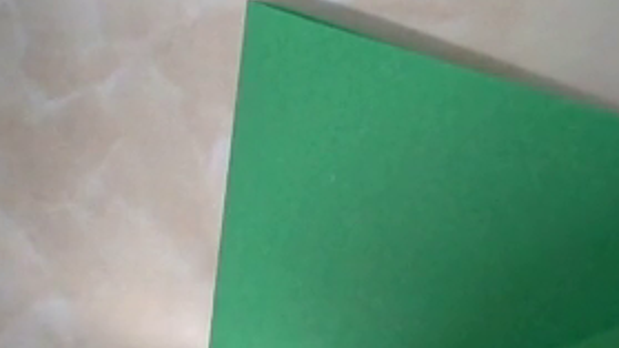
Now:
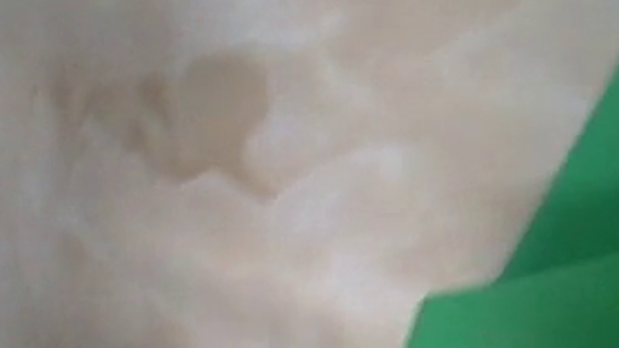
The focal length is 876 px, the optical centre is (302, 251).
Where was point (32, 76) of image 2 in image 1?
out of view
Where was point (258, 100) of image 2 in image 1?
out of view
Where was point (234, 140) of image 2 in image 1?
out of view
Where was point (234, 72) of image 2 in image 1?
out of view
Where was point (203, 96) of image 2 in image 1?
out of view
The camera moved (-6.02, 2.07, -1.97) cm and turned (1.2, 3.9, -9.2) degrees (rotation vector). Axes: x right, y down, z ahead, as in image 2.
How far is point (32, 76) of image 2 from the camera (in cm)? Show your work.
In image 1: out of view, so can't triangulate
Estimated depth ≈ 21.9 cm
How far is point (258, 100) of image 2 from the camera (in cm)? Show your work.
In image 1: out of view, so can't triangulate
Estimated depth ≈ 16.5 cm
